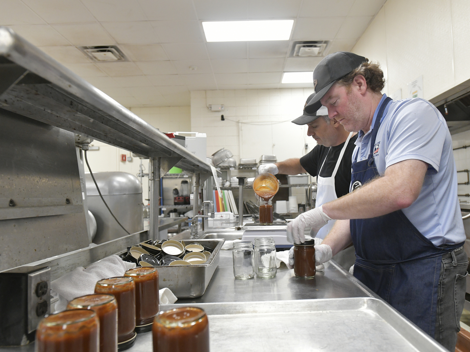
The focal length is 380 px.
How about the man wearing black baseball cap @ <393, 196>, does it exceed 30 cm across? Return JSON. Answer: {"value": true}
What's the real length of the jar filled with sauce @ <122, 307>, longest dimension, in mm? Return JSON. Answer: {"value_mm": 127}
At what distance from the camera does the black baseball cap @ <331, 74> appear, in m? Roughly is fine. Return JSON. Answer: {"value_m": 1.27}
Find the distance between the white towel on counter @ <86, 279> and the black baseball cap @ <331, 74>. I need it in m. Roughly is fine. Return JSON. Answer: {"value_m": 0.96}
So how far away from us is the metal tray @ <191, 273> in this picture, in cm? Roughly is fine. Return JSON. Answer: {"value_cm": 94}
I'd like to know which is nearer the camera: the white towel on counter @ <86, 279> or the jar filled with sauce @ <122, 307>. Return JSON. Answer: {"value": "jar filled with sauce"}
